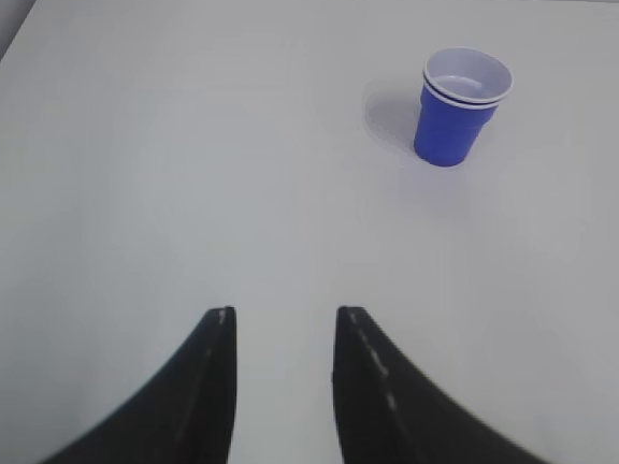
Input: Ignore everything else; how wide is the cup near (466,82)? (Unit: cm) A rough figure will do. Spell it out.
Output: six centimetres
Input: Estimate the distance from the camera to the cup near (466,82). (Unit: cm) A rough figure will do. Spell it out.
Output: forty-seven centimetres
